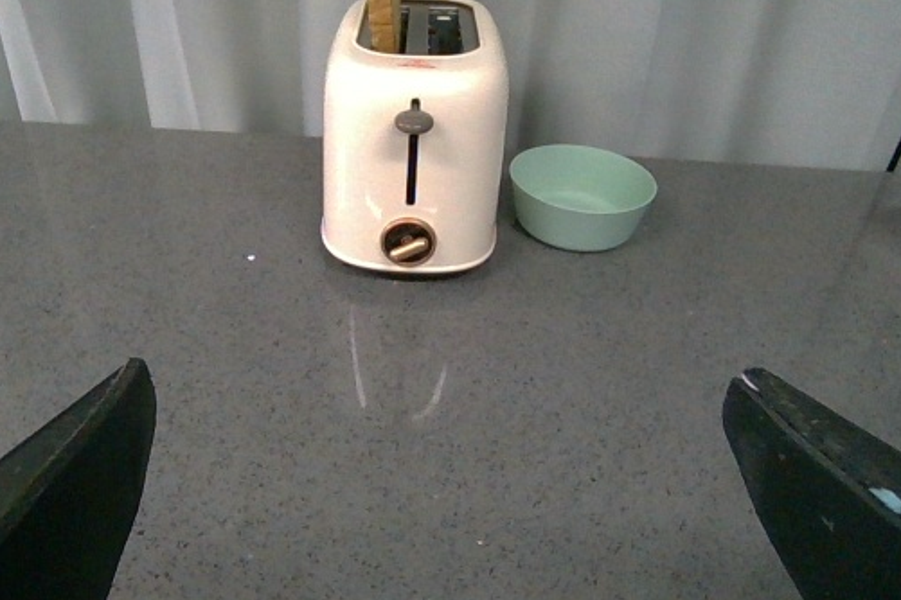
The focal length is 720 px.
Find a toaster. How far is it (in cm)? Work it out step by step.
Pixel: (416, 115)
Edge pixels: (325, 131), (505, 136)
Apparent size = √((505 - 325)² + (136 - 131)²) = 180 px
Real size ≈ 12.2 cm
Distance = focal length · real size / apparent size = 720 · 12.2 / 180 = 48.8 cm
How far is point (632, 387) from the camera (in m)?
0.453
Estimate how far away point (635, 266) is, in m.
0.572
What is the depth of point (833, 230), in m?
0.625
